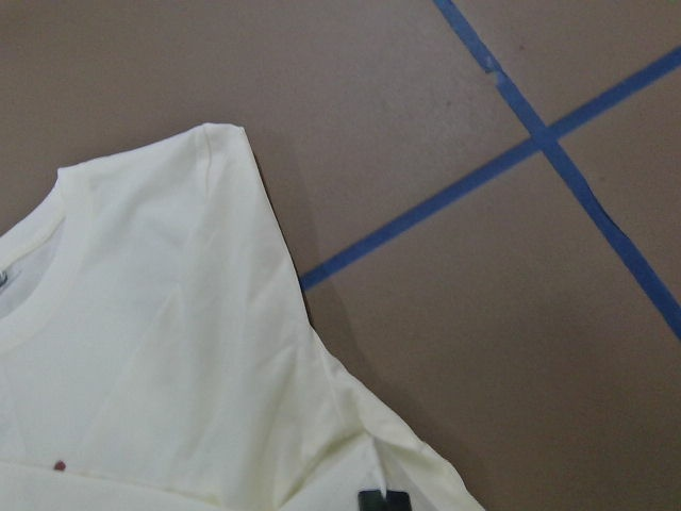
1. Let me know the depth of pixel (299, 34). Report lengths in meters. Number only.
0.354
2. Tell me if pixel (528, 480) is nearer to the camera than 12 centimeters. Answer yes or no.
no
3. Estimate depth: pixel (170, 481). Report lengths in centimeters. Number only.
30.7
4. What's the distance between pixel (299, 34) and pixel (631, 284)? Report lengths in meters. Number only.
0.270
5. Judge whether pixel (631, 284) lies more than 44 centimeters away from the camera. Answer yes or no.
no
